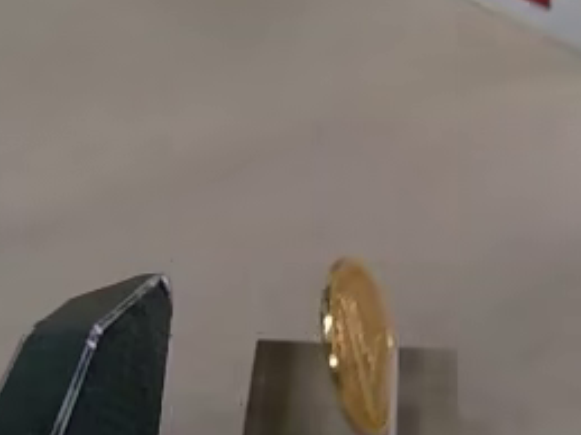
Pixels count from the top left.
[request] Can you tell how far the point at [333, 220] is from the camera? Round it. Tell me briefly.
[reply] About 15 cm.
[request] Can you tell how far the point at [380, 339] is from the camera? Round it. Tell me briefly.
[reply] About 10 cm.
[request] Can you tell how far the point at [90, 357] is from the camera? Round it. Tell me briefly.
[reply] About 8 cm.
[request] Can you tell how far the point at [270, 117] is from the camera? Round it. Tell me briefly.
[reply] About 17 cm.
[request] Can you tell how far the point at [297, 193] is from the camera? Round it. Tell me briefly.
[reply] About 16 cm.
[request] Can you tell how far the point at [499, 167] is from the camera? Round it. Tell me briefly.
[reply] About 16 cm.
